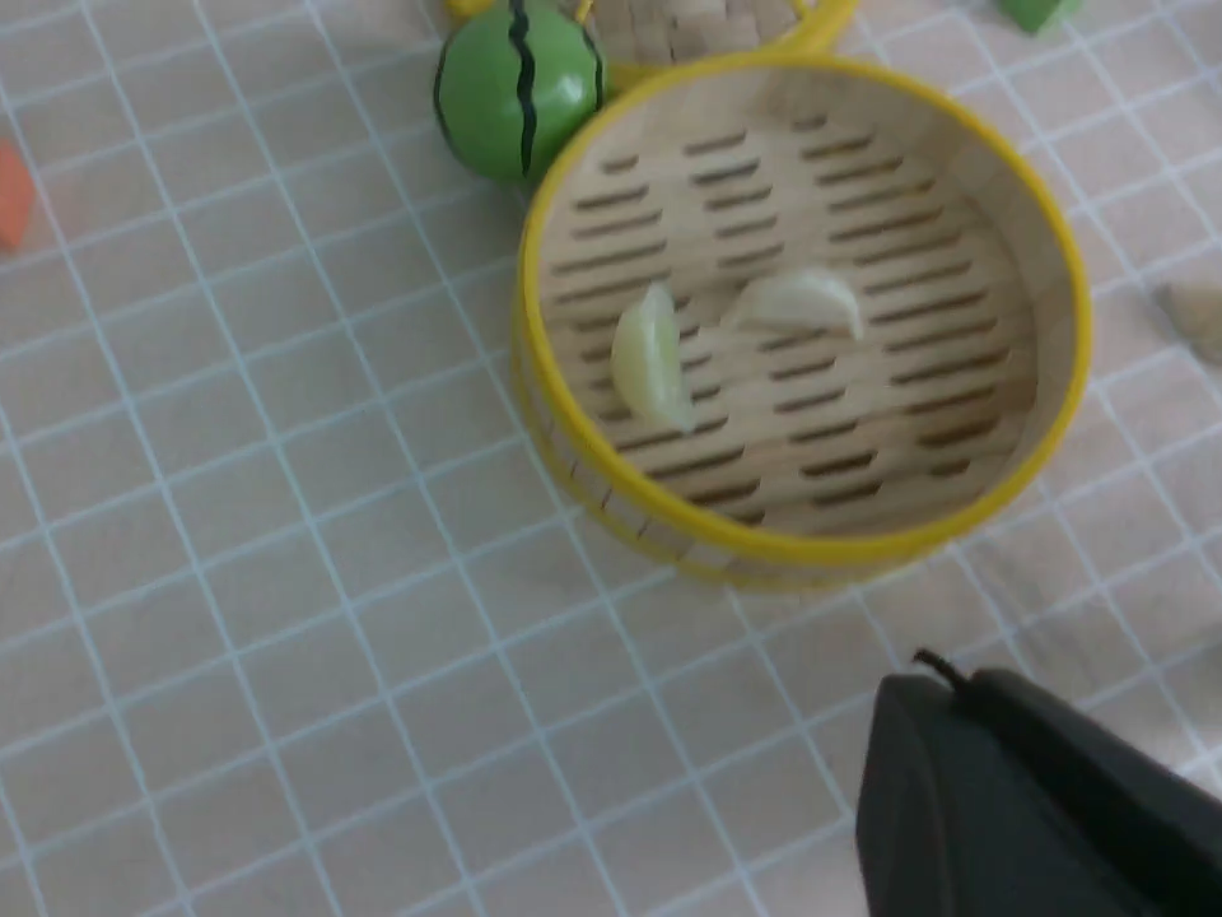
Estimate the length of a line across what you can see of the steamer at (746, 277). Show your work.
Physical size ~ 21.2 cm
Edge pixels: (587, 126), (995, 512)
Size in the image = sqrt((995 - 587)**2 + (512 - 126)**2) = 562 px
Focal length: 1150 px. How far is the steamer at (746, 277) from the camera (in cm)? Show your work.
Distance from the camera = focal length * physical size / size in the image = 1150 * 21.2 / 562 = 43.4 cm
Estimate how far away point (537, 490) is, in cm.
47.9
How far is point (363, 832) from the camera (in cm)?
43.7
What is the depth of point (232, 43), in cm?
53.5
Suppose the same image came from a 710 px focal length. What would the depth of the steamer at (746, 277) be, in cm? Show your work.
Distance from the camera = focal length * physical size / size in the image = 710 * 21.2 / 562 = 26.8 cm
